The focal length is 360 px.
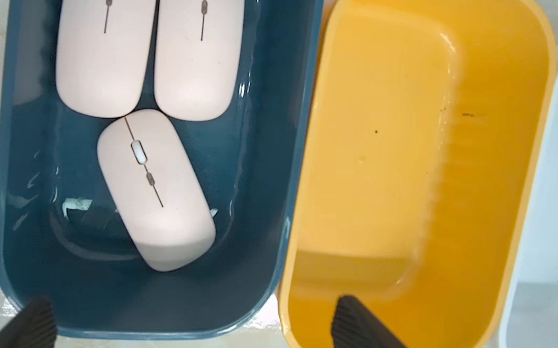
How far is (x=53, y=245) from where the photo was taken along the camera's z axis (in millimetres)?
223

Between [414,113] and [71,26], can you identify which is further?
[414,113]

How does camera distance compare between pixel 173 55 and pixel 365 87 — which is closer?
pixel 173 55

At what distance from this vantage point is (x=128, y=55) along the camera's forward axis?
0.202 meters

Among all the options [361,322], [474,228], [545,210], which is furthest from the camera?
[545,210]

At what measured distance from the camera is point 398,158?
0.318 meters

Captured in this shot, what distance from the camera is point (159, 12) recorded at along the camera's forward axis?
206 mm

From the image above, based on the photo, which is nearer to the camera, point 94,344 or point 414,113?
point 94,344

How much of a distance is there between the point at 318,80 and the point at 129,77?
116mm

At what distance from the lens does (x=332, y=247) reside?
0.316 metres

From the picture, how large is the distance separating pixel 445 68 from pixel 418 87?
0.027 metres

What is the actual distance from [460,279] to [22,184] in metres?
0.313

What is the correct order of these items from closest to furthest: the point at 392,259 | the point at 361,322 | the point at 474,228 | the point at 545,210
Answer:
the point at 361,322, the point at 474,228, the point at 392,259, the point at 545,210

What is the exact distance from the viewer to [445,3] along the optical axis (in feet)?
0.860

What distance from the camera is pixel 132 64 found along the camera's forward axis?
205 millimetres

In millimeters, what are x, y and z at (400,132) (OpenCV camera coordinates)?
(93, -34, 314)

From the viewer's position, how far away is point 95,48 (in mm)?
192

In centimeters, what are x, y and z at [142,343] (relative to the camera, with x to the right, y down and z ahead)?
(-10.7, 12.2, 27.9)

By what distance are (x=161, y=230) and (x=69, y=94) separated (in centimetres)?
10.4

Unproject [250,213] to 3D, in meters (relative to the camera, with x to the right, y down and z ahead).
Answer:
(-0.022, 0.025, 0.262)

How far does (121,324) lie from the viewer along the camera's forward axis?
0.673 feet

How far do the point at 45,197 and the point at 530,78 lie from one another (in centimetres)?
33.5

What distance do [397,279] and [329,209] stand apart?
8.9 cm
